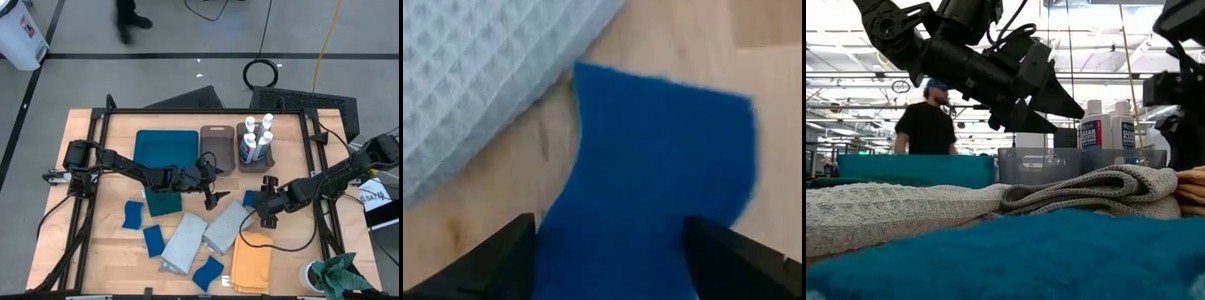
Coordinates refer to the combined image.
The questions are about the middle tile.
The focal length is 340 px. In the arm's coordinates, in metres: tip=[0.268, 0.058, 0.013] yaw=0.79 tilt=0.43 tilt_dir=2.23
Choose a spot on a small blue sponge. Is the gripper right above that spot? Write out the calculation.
Small blue sponge: pixel (654, 159)
Going straight down, the gripper lands at: (612, 226)
Offset right in the picture ≈ 0.014 m
Offset up in the picture ≈ 0.023 m
Picture right, in the arm's axes = (cos(yaw), sin(yaw)) = (cos(0.79), sin(0.79)) = (0.704, 0.710)
Picture up, in the arm's axes = (-sin(yaw), cos(yaw)) = (-0.710, 0.704)
Move = offset right · picture right + offset up · picture up = 0.014 · (0.704, 0.710) + 0.023 · (-0.710, 0.704) = (-0.006, 0.026) m
New position = tip + move = (0.268, 0.058) + (-0.006, 0.026) = (0.262, 0.084) m
Distance to move = √((-0.006)² + 0.026²) = 0.027 m
Lined up (within 0.02 m)? 0.027 ≥ 0.02, so no
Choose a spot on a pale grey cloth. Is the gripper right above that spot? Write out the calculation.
Pale grey cloth: pixel (424, 75)
Going straight down, the gripper lands at: (612, 226)
Offset right in the picture ≈ -0.054 m
Offset up in the picture ≈ 0.043 m
Picture right, in the arm's axes = (cos(yaw), sin(yaw)) = (cos(0.79), sin(0.79)) = (0.704, 0.710)
Picture up, in the arm's axes = (-sin(yaw), cos(yaw)) = (-0.710, 0.704)
Move = offset right · picture right + offset up · picture up = -0.054 · (0.704, 0.710) + 0.043 · (-0.710, 0.704) = (-0.069, -0.008) m
New position = tip + move = (0.268, 0.058) + (-0.069, -0.008) = (0.199, 0.050) m
Distance to move = √((-0.069)² + (-0.008)²) = 0.069 m
Lined up (within 0.02 m)? 0.069 ≥ 0.02, so no
